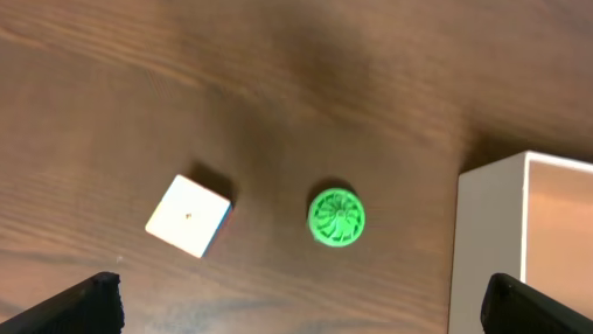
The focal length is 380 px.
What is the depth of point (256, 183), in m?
0.367
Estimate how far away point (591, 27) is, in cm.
46.9
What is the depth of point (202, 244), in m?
0.298
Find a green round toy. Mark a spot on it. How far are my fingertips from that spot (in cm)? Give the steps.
Where the fingertips would meet: at (292, 293), depth: about 9.5 cm
Green round toy: at (336, 210), depth: about 34.4 cm
Forward = object depth - fingertip depth = 34.4 - 9.5 = 24.9 cm
Right of the fingertips: about 3.7 cm
Down from the fingertips: about 1.3 cm
Straight-line distance = sqrt(forward^2 + right^2 + down^2) = sqrt(24.9^2 + 3.7^2 + 1.3^2) = 25.2 cm
